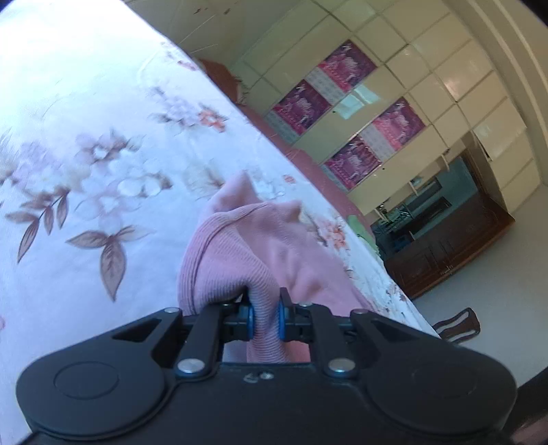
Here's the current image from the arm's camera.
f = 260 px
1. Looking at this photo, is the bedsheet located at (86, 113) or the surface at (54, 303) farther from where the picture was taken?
the bedsheet located at (86, 113)
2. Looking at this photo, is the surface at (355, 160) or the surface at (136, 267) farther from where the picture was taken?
the surface at (355, 160)
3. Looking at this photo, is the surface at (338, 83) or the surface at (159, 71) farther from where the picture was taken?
the surface at (338, 83)
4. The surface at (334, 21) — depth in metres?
1.71 m
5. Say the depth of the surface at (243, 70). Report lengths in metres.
2.13 m
